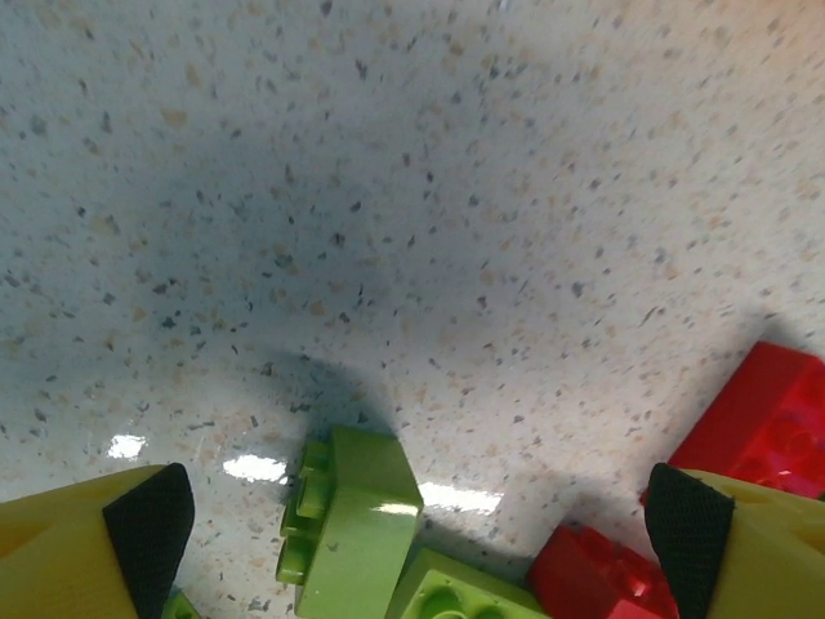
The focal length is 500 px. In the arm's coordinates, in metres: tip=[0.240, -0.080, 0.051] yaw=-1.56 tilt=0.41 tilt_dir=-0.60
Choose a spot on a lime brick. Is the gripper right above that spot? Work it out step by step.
Lime brick: at (349, 517)
Where the gripper would land: (382, 416)
Gap right in the image ≈ -0.012 m
Gap up in the image ≈ -0.010 m
Image right, in the arm's axes = (cos(yaw), sin(yaw)) = (cos(-1.56), sin(-1.56)) = (0.011, -1.000)
Image up, in the arm's axes = (-sin(yaw), cos(yaw)) = (1.000, 0.011)
Move = gap right * image right + gap up * image up = -0.012 * (0.011, -1.000) + (-0.010) * (1.000, 0.011) = (-0.010, 0.012) m
Goal = tip + move = (0.240, -0.080) + (-0.010, 0.012) = (0.230, -0.068) m
Length of the move = sqrt((-0.010)^2 + 0.012^2) = 0.016 m
Lined up (within 0.02 m)? 0.016 < 0.02, so yes
